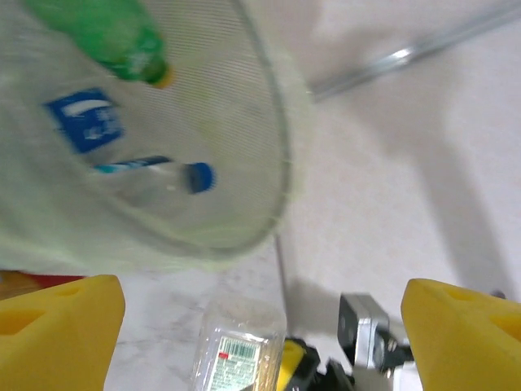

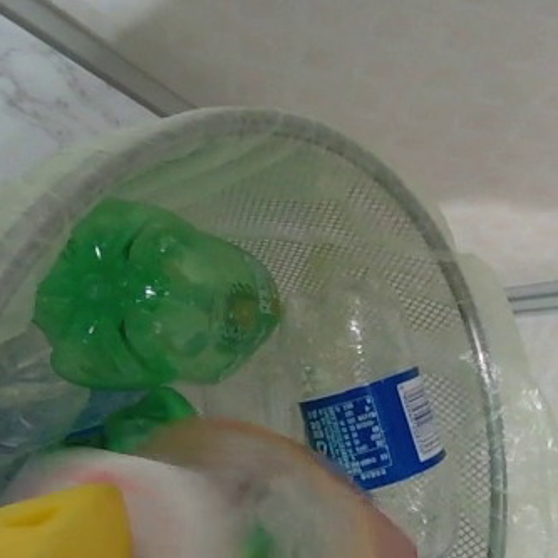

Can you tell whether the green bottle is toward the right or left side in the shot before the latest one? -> Left
